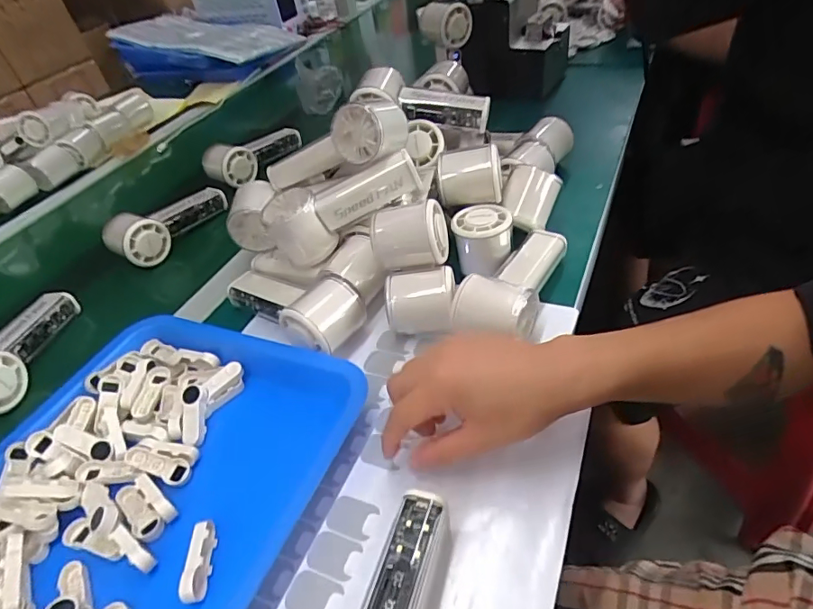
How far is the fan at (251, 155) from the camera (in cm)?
75.0
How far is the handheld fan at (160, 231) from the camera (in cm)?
64.1
